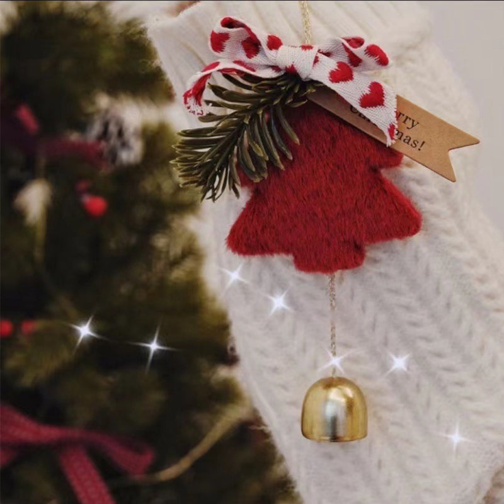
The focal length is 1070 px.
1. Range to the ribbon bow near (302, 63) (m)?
0.438 m.
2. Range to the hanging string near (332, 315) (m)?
0.479 m.
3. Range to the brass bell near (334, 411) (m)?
0.459 m.
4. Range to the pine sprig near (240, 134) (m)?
0.441 m.
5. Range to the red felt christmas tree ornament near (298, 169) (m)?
0.450 m.
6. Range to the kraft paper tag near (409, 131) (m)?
0.444 m.
